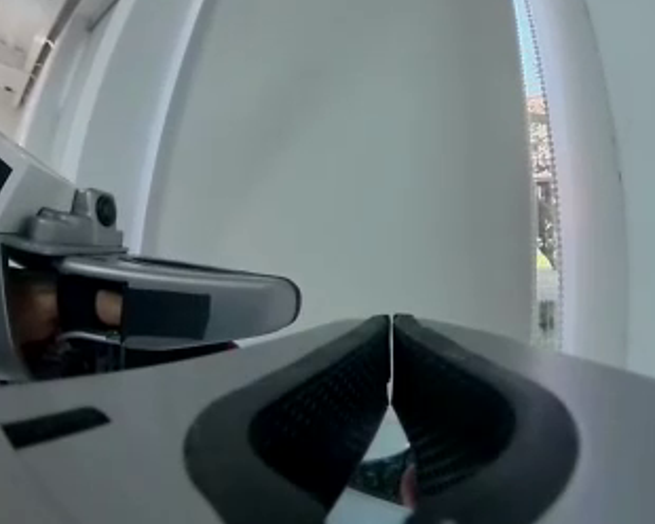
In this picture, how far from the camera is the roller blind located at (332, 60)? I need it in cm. 39 cm
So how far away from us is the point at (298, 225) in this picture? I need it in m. 0.42 m
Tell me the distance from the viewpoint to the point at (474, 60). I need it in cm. 27 cm
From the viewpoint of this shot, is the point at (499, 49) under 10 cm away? nope
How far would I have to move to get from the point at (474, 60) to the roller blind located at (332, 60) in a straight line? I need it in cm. 21 cm
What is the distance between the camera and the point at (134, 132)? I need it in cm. 63 cm
